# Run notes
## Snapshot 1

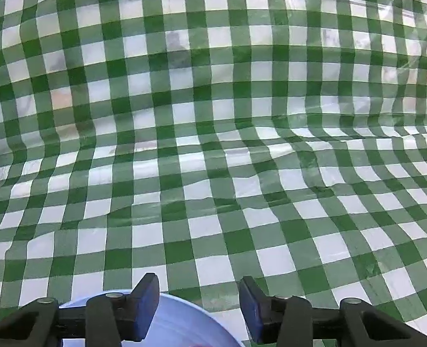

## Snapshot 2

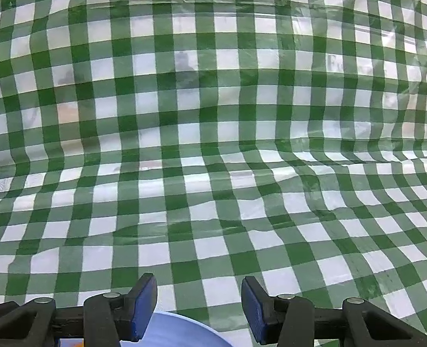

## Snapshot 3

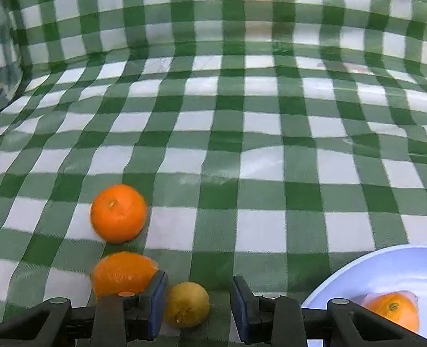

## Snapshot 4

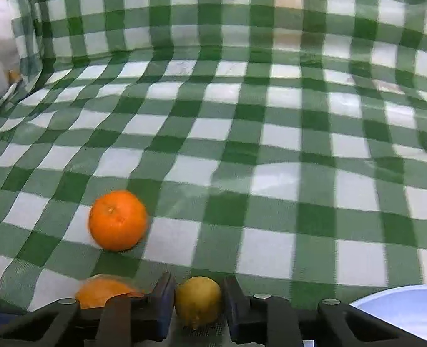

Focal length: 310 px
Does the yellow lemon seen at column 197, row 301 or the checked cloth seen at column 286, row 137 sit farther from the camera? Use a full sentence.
Measured from the camera, the farther of the yellow lemon seen at column 197, row 301 and the checked cloth seen at column 286, row 137 is the checked cloth.
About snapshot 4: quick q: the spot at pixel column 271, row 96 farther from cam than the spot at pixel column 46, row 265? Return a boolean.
true
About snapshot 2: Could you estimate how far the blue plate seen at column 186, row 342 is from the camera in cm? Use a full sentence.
By my estimate, the blue plate seen at column 186, row 342 is 23 cm from the camera.
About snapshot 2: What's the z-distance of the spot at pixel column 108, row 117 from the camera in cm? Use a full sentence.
Measured from the camera, the spot at pixel column 108, row 117 is 45 cm away.
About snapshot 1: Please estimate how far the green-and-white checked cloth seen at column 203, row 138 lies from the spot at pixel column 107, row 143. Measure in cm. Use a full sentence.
Going straight from the green-and-white checked cloth seen at column 203, row 138 to the spot at pixel column 107, row 143 covers 15 cm.
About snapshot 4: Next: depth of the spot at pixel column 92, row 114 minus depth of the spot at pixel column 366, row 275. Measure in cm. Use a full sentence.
With the spot at pixel column 366, row 275 set to zero depth, the spot at pixel column 92, row 114 sits at 14 cm.
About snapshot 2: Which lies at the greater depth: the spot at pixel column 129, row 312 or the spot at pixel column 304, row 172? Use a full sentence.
In terms of distance to the camera, between the spot at pixel column 129, row 312 and the spot at pixel column 304, row 172 the larger belongs to the spot at pixel column 304, row 172.
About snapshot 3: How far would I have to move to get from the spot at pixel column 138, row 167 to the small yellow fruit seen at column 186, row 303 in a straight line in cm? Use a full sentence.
The 3D distance between the spot at pixel column 138, row 167 and the small yellow fruit seen at column 186, row 303 comes to 12 cm.
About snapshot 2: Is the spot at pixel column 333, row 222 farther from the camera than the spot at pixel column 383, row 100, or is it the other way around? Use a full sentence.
Of the spot at pixel column 333, row 222 and the spot at pixel column 383, row 100, the one with the larger depth is the spot at pixel column 383, row 100.
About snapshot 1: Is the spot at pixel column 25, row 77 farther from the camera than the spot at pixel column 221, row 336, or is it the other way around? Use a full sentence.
Depth comparison of the spot at pixel column 25, row 77 and the spot at pixel column 221, row 336: the farther is the spot at pixel column 25, row 77.
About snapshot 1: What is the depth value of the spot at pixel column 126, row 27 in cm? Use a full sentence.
Along the camera's viewing axis, the spot at pixel column 126, row 27 is 41 cm out.
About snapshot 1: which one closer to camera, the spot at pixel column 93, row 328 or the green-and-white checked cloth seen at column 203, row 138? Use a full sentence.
Comparing how far the spot at pixel column 93, row 328 and the green-and-white checked cloth seen at column 203, row 138 are from the camera, the nearer is the spot at pixel column 93, row 328.
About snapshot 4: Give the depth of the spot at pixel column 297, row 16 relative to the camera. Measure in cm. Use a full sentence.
Relative to the camera, the spot at pixel column 297, row 16 sits at a depth of 33 cm.
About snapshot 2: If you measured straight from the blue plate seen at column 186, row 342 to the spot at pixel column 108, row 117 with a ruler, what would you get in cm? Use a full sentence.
Measured in 3D, the distance from the blue plate seen at column 186, row 342 to the spot at pixel column 108, row 117 is 35 cm.
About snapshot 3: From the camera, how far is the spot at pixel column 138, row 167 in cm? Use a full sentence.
The distance between the lens and the spot at pixel column 138, row 167 is 25 cm.
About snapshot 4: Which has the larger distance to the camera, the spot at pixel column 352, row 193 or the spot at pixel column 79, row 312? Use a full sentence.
Of the two, the spot at pixel column 352, row 193 and the spot at pixel column 79, row 312, the farther is the spot at pixel column 352, row 193.
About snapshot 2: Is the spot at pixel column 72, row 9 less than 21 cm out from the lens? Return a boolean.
false
